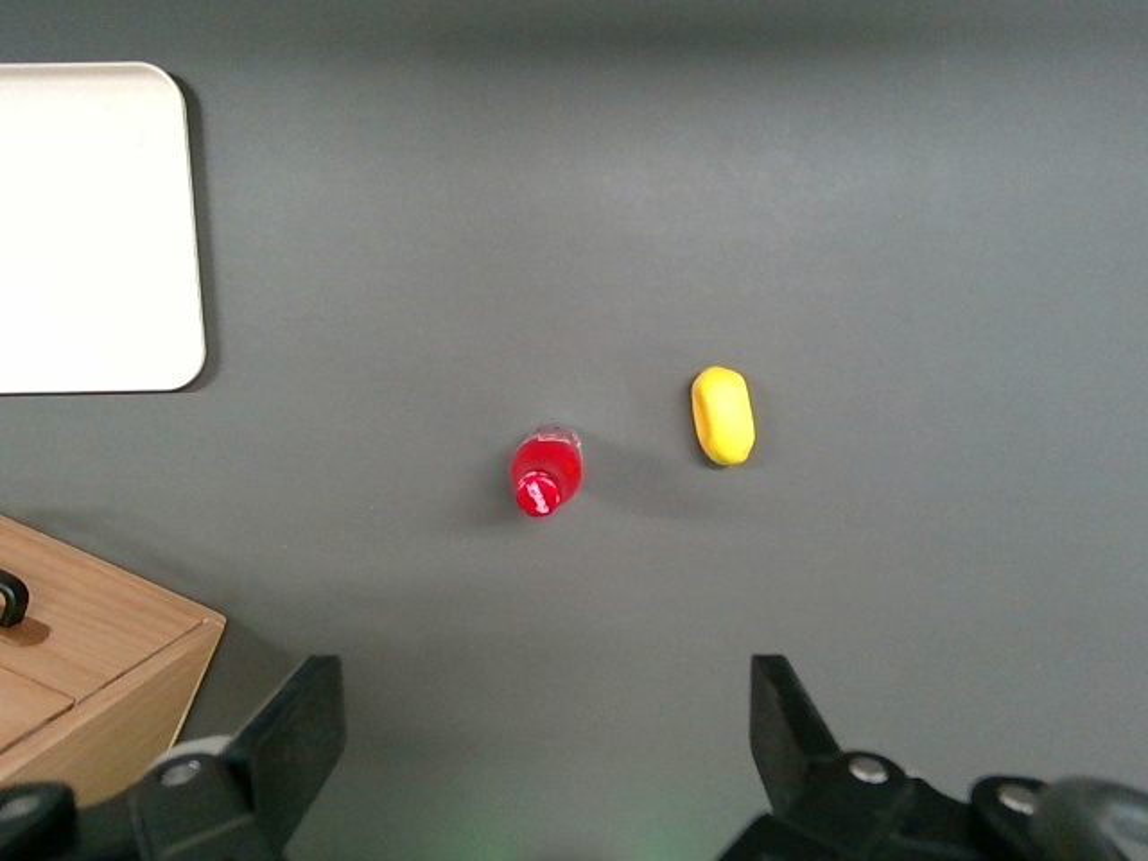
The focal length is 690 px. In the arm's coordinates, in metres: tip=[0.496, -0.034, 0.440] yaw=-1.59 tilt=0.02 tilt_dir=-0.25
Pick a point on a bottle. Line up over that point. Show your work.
Bottle: pixel (547, 458)
Spot straight below the gripper: (569, 452)
Gap right in the image ≈ -0.015 m
Gap up in the image ≈ 0.001 m
Image right, in the arm's axes = (cos(yaw), sin(yaw)) = (cos(-1.59), sin(-1.59)) = (-0.019, -1.000)
Image up, in the arm's axes = (-sin(yaw), cos(yaw)) = (1.000, -0.019)
Move = gap right × image right + gap up × image up = -0.015 × (-0.019, -1.000) + 0.001 × (1.000, -0.019) = (0.001, 0.015) m
Target = tip + move = (0.496, -0.034) + (0.001, 0.015) = (0.497, -0.019) m
Length of the move = √(0.001² + 0.015²) = 0.015 m
Already lined up (within 0.02 m)? 0.015 < 0.02, so yes
